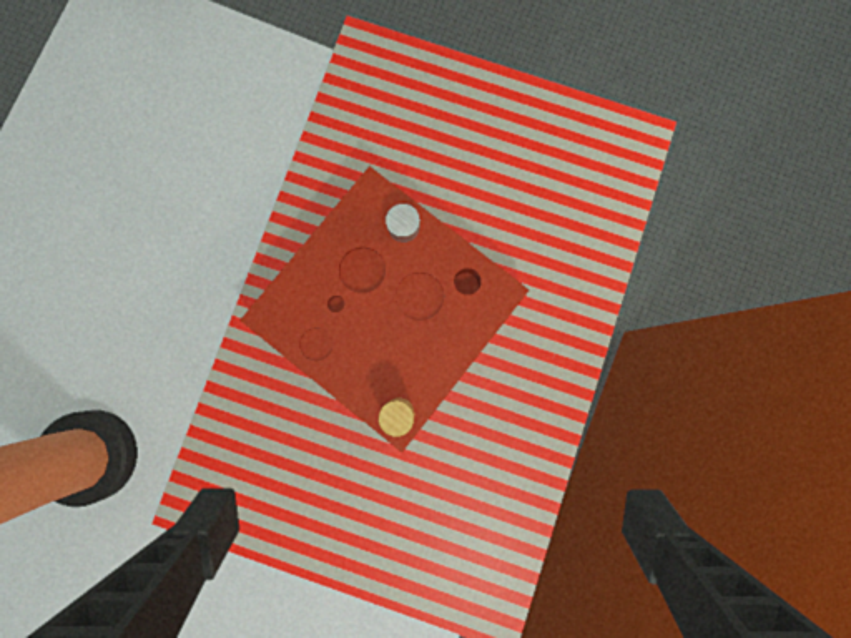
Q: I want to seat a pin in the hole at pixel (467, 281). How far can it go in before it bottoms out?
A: roughly 24 mm
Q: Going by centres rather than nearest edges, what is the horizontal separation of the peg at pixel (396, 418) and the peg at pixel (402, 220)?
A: roughly 173 mm
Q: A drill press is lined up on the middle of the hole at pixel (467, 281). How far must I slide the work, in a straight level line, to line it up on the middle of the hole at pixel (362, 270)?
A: roughly 99 mm
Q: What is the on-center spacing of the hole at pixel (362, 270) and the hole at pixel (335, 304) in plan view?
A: roughly 40 mm
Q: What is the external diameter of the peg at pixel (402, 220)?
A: roughly 30 mm
